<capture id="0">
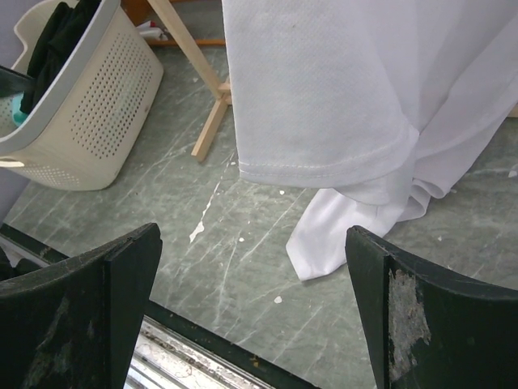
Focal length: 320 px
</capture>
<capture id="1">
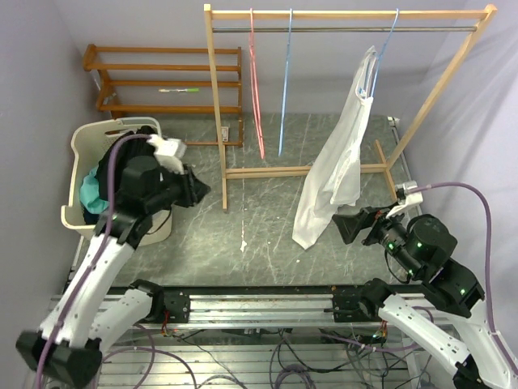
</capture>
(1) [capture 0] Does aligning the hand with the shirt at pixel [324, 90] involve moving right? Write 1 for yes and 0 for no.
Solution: 1
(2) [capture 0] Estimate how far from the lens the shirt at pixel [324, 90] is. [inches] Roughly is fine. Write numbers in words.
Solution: Five inches.
